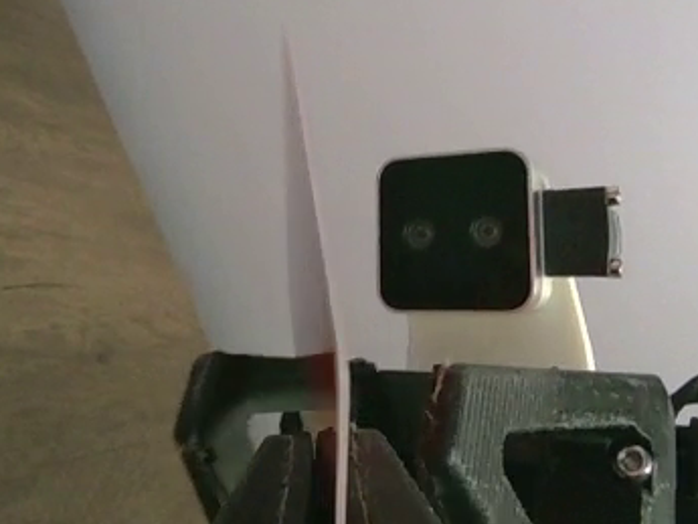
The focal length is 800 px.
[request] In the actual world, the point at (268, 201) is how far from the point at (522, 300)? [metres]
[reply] about 0.578 metres
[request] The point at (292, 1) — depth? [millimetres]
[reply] about 766 millimetres
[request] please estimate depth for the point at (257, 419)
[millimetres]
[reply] about 157 millimetres
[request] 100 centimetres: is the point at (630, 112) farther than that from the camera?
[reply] no
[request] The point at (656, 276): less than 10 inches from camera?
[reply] no
